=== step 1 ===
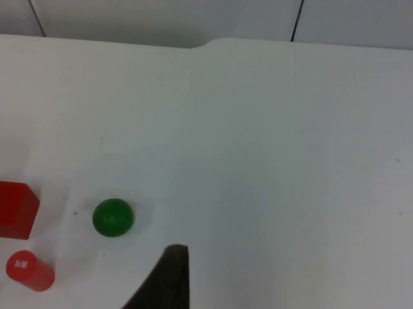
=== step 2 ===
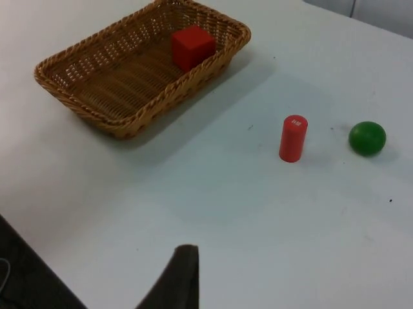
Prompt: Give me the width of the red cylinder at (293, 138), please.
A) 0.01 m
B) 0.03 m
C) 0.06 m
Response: B

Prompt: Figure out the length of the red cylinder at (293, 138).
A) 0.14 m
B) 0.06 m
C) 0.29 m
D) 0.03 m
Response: B

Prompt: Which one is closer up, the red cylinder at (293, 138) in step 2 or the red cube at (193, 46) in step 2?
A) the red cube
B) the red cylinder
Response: B

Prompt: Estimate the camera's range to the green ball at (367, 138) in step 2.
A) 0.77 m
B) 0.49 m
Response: B

